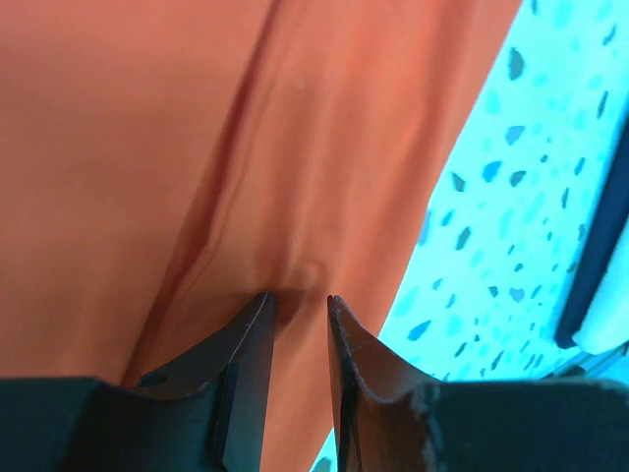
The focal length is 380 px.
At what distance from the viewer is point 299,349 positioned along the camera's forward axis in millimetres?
165

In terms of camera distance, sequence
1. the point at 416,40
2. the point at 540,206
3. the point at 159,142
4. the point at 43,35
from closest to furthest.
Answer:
the point at 43,35, the point at 159,142, the point at 416,40, the point at 540,206

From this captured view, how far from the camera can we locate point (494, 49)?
177 millimetres

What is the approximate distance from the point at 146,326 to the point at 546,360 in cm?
40.3

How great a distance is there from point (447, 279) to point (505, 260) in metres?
0.065

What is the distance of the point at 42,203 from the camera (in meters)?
0.098

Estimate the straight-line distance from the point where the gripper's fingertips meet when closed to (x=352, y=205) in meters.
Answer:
0.046

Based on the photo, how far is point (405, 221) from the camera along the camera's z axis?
7.06 inches

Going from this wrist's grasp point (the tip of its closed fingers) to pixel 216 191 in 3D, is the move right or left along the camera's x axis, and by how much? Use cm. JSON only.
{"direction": "left", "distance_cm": 2.6}

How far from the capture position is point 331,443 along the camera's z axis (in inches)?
8.25

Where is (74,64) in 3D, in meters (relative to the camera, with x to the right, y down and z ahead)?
(-0.061, -0.043, 0.093)

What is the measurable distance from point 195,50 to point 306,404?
0.153m

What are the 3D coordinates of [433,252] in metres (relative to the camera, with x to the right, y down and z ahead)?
(0.063, 0.007, 0.213)

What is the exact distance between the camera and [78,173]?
0.330 ft

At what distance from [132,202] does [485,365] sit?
0.948ft

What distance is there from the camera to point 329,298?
140mm

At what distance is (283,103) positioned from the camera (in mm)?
130

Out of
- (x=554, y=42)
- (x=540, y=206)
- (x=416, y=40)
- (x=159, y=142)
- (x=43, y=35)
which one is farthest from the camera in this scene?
(x=540, y=206)

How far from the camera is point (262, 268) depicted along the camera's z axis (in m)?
0.143

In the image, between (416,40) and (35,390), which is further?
(416,40)

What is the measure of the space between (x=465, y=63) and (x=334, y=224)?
9.2 cm

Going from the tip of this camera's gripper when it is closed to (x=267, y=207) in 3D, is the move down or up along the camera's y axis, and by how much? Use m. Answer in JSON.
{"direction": "up", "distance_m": 0.036}

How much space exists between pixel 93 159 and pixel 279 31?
0.068 meters

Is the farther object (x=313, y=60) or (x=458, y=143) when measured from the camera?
(x=458, y=143)

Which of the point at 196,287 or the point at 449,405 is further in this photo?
the point at 196,287

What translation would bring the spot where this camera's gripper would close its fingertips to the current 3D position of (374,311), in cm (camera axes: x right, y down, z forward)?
(3.4, 1.0, 3.6)

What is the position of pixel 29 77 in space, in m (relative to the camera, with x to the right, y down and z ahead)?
(-0.068, -0.038, 0.089)
